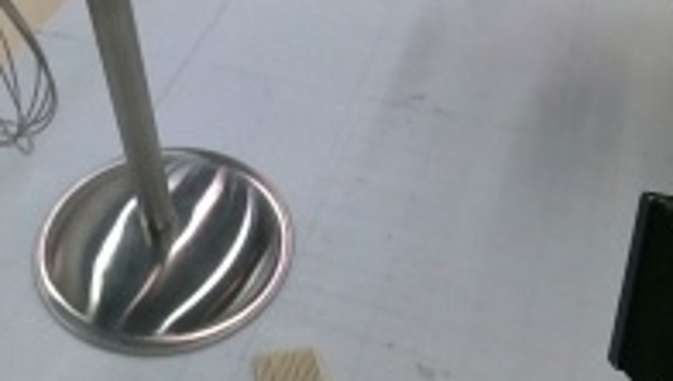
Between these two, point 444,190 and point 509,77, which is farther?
point 509,77

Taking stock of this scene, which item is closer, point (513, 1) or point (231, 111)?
point (231, 111)

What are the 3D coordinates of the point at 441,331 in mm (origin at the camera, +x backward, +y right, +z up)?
(-392, 50, -70)

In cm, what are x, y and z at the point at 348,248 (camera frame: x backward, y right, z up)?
(-42.4, 0.5, -3.2)

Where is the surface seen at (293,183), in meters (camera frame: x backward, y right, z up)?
(-0.455, -0.027, 0.004)

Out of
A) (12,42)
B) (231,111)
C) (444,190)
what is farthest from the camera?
(12,42)

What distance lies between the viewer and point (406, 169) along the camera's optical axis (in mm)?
466

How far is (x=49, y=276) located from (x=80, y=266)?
0.059 ft

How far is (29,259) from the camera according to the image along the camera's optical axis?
1.332 ft

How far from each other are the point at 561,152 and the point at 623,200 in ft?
0.147

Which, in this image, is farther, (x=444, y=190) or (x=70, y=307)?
(x=444, y=190)

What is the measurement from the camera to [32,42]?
0.529 meters

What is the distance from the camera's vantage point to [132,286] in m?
0.389

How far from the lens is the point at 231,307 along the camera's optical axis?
0.388 meters

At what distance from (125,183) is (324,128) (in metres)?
0.133

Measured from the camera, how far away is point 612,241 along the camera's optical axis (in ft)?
1.432

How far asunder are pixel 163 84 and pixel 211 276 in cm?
17.5

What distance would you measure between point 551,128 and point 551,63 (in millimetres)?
65

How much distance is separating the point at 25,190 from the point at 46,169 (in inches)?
0.80

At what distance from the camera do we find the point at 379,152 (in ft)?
1.555

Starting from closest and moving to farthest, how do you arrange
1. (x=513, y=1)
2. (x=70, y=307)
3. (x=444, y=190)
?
1. (x=70, y=307)
2. (x=444, y=190)
3. (x=513, y=1)

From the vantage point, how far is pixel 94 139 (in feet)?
1.555

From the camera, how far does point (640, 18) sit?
573 mm
